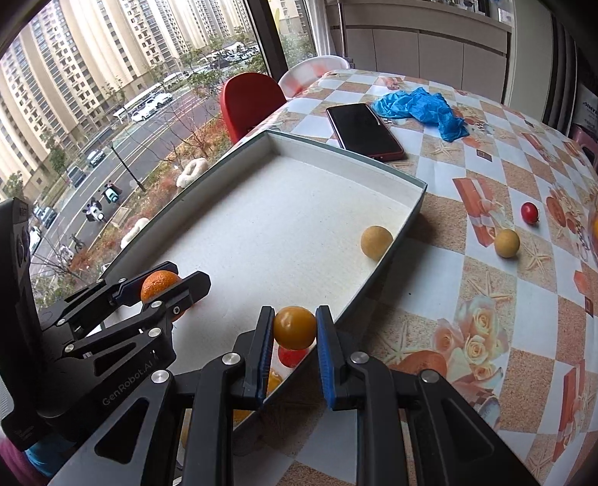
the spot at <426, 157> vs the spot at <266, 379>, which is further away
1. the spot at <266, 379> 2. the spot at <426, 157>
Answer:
2
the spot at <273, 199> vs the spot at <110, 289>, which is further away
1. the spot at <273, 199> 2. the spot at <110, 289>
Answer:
1
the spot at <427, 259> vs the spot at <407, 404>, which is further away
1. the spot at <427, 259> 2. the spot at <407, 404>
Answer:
1
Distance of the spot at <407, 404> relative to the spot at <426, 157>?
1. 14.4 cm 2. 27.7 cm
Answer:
2
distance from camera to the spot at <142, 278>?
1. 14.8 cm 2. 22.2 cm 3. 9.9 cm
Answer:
1
